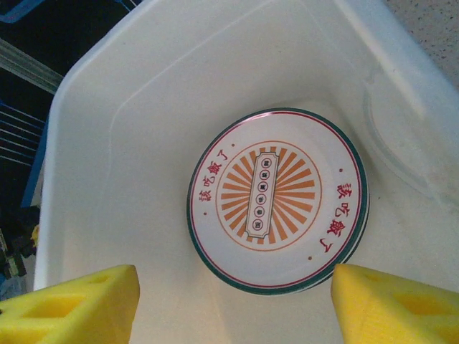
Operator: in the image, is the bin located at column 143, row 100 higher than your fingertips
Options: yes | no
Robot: yes
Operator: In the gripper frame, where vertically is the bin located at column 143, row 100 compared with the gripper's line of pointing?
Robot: 1.7 centimeters up
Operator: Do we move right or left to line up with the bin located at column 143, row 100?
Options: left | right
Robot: left
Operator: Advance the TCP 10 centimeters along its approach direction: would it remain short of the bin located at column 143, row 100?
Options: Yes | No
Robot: Yes
